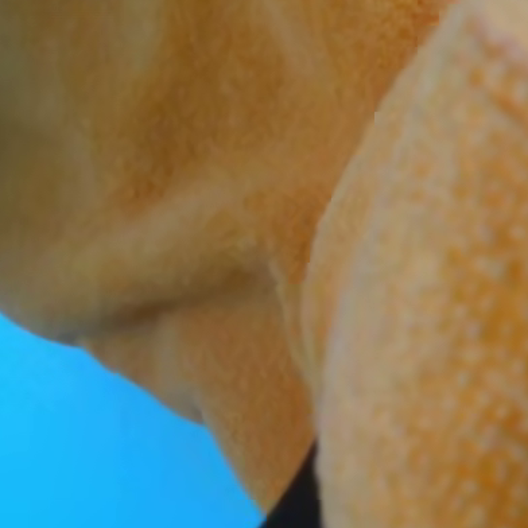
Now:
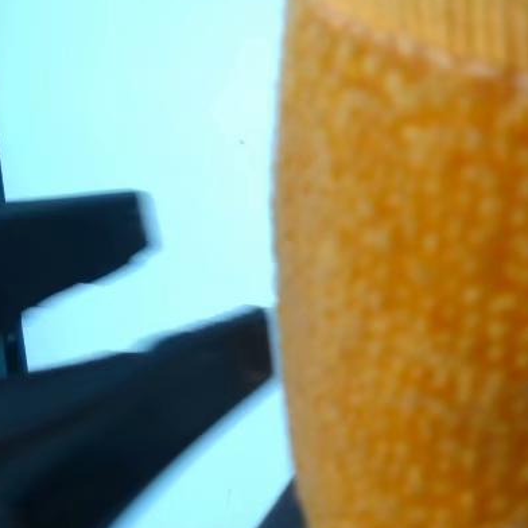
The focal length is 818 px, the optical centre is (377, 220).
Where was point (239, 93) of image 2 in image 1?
out of view
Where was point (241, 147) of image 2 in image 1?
out of view
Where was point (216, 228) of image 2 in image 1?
out of view
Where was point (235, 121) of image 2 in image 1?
out of view
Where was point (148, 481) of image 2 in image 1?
on the gripper
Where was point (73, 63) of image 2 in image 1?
out of view
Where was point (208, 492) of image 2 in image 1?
out of view
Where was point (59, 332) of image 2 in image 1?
out of view
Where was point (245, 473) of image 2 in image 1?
out of view
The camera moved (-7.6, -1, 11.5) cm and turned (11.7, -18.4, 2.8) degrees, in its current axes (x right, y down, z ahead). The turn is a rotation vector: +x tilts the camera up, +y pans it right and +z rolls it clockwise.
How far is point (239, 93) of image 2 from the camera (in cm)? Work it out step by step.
Match in image 1: out of view, so can't triangulate
Depth by eye ≈ 26.0 cm
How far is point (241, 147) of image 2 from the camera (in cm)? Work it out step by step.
Match in image 1: out of view, so can't triangulate
Depth by eye ≈ 26.6 cm
